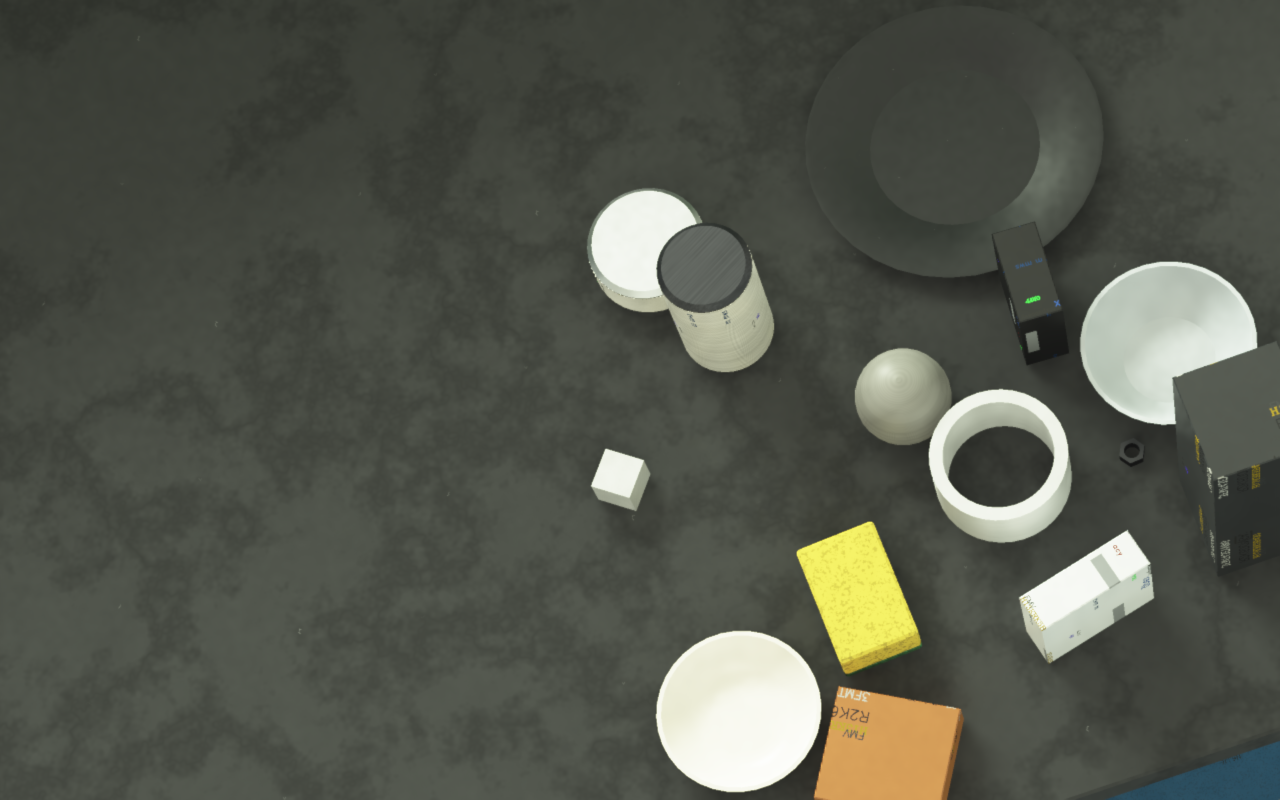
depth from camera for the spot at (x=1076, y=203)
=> 8.1 ft
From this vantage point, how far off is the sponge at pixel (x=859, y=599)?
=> 7.8 ft
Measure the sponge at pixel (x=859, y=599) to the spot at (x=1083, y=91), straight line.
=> 1.3 ft
